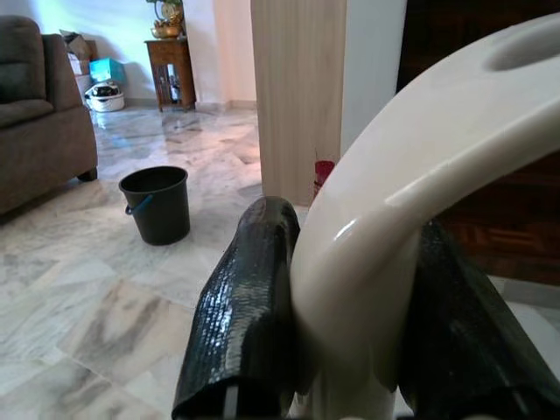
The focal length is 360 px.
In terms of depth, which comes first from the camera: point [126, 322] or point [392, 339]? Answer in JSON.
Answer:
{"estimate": "point [392, 339]"}
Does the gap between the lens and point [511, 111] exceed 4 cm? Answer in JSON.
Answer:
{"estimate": true}
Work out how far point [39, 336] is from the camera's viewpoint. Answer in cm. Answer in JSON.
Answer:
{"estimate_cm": 109.5}
